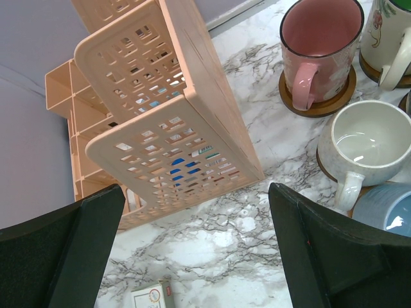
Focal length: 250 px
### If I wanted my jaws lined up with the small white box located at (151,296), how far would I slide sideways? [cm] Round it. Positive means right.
-7

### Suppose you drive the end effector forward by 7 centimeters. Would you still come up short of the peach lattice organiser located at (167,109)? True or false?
false

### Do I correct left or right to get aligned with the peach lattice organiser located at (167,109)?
left

